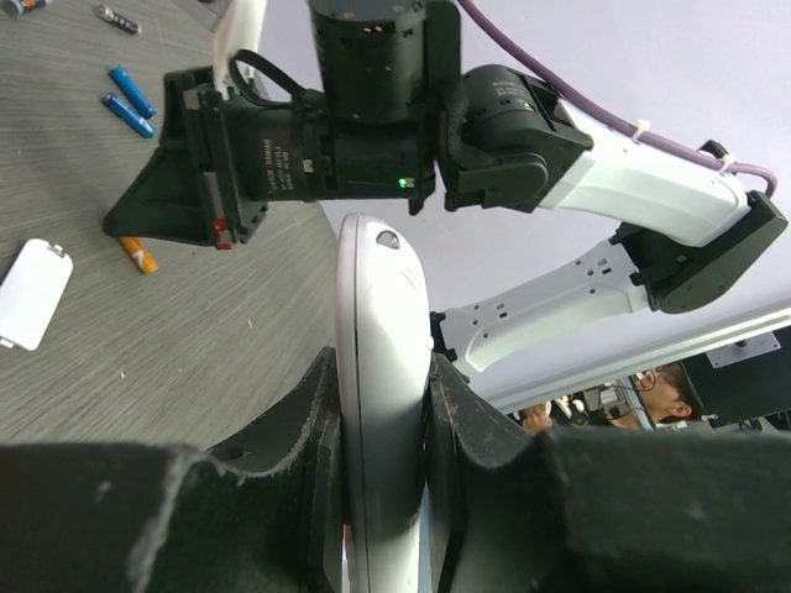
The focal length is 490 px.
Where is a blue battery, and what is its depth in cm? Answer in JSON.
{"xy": [119, 74], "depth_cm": 38.2}
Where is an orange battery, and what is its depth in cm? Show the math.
Pixel: (132, 246)
Edges: (127, 237), (153, 272)
Size in the image = √((153 - 127)² + (272 - 237)²) = 44 px
True size ≈ 2.8 cm
Distance = focal length × true size / size in the image = 490 × 2.8 / 44 = 31.2 cm
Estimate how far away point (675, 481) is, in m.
0.032
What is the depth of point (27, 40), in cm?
31.5
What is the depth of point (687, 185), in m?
0.336
